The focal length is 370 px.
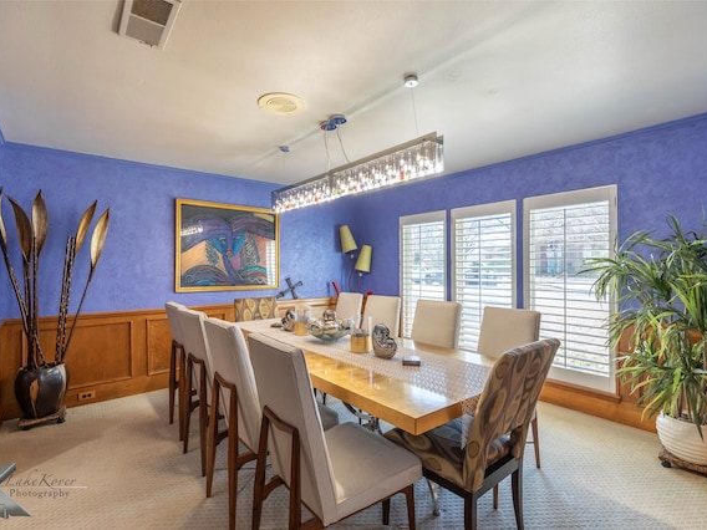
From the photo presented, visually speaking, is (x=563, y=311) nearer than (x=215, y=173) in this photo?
Yes

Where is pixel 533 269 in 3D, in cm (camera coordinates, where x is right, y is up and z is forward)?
(171, -4, 351)

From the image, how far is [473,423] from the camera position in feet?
4.84

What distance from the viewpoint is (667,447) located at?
2422 millimetres

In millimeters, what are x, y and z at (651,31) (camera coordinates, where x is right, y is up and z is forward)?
(1362, 1065, 1683)

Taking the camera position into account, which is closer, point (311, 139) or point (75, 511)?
point (75, 511)

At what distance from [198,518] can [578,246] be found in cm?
337

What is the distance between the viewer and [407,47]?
1.79 meters

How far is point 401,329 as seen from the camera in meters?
4.79

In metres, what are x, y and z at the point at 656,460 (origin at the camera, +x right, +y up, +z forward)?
(2.03, -1.31, 2.47)

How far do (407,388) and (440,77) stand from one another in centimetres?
169

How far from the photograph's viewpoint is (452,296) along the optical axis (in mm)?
4175

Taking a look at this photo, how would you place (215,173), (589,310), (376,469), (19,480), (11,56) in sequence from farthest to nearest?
(215,173) > (589,310) > (19,480) > (11,56) > (376,469)

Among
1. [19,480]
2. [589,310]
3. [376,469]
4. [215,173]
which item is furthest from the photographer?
[215,173]

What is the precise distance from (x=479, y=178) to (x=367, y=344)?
2521 millimetres

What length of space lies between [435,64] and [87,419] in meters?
3.76

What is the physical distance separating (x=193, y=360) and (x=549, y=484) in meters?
2.35

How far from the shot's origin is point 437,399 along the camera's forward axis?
61.1 inches

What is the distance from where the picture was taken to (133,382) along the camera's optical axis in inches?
146

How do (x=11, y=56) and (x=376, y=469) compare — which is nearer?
(x=376, y=469)

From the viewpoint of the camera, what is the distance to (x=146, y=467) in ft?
7.94

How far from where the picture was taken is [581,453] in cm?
257

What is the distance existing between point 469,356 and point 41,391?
10.6 feet
